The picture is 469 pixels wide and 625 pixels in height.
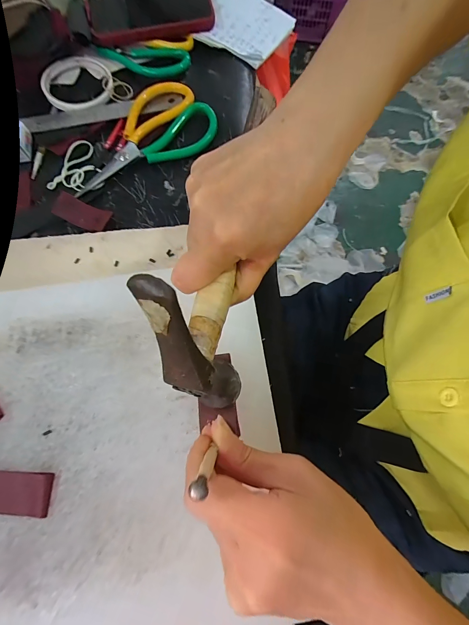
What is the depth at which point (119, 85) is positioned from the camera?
15.85 inches

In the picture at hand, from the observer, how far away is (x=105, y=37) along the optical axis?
40.6 cm

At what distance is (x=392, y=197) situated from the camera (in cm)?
127.1

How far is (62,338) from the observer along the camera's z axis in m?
0.250

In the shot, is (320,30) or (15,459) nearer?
(15,459)

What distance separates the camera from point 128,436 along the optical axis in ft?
0.740

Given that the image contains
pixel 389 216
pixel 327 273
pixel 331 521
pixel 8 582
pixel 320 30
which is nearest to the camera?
pixel 331 521

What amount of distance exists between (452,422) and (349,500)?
0.093 meters

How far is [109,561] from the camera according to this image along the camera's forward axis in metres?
0.200

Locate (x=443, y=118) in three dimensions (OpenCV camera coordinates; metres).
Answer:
(1.030, -0.959, 1.509)

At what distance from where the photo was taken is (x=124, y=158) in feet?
1.165

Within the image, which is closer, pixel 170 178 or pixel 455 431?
pixel 455 431

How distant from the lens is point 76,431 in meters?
0.227

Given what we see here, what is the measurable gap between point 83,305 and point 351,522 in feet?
0.793

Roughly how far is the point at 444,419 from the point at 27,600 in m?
0.295

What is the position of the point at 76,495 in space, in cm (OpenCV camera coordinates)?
(-11.0, 12.8, 21.3)

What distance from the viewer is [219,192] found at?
16.2 centimetres

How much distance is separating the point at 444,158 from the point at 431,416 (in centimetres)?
18.7

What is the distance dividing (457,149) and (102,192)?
339 mm

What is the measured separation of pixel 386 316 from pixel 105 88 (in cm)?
43.5

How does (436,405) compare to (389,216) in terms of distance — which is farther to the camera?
(389,216)

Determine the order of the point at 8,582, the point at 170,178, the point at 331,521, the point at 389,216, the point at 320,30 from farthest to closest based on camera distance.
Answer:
the point at 320,30 > the point at 389,216 > the point at 170,178 > the point at 8,582 > the point at 331,521

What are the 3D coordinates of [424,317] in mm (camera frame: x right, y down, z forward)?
(140, 4, 225)
